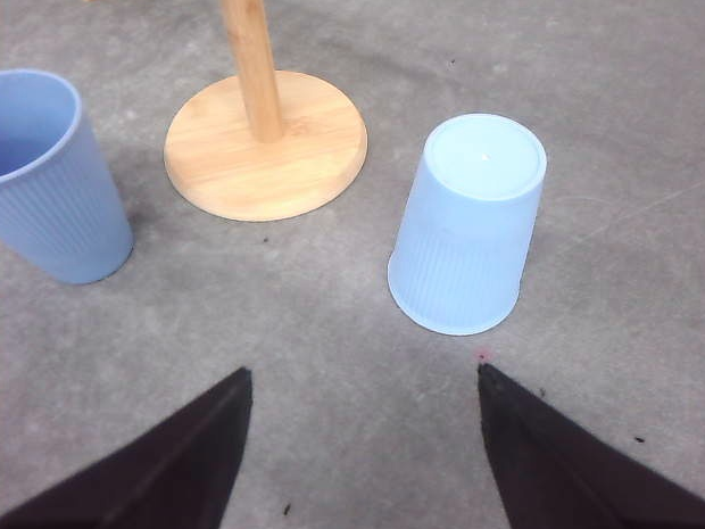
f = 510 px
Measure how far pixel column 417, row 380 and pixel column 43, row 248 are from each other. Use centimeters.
approximately 22.0 centimeters
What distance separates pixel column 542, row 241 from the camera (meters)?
approximately 0.343 meters
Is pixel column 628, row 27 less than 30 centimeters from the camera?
no
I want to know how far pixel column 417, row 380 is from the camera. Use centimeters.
approximately 29.3 centimeters
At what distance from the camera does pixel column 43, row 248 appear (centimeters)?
approximately 28.8 centimeters
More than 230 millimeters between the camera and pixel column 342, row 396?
yes
